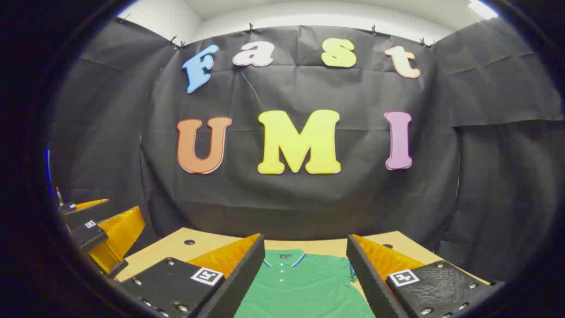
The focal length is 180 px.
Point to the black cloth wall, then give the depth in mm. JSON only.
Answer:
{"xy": [293, 204], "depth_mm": 727}

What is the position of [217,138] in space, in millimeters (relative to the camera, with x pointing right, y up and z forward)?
(-313, 108, 785)

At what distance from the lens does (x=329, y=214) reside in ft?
2.34

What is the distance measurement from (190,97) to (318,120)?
70.1 cm

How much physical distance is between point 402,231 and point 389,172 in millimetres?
381

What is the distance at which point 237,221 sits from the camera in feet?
2.46

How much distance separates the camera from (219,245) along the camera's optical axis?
64.1 cm

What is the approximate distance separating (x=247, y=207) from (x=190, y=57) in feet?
3.50

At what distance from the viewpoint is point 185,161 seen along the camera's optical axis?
0.79m

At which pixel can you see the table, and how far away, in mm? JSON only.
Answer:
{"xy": [175, 251], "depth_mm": 519}

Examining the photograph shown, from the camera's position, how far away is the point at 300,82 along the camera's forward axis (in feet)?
2.54

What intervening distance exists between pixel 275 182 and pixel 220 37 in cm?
106.5

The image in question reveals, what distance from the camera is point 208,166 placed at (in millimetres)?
781

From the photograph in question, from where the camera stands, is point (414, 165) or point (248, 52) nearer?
point (414, 165)

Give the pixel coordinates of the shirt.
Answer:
(299,299)

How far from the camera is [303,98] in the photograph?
30.07 inches

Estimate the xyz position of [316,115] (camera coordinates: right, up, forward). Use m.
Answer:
(0.148, 0.221, 0.747)

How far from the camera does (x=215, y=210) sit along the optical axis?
2.503 ft
